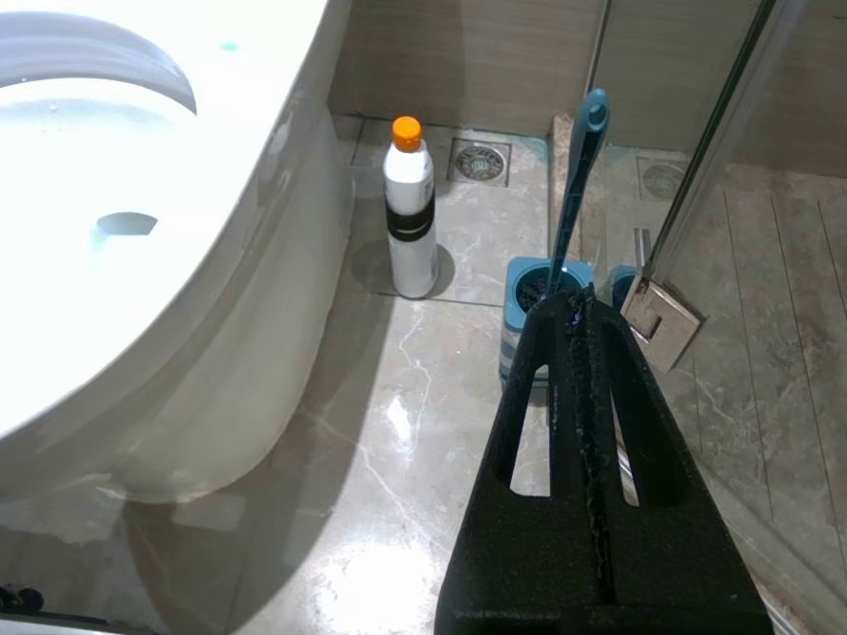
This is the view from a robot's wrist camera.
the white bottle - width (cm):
5.8
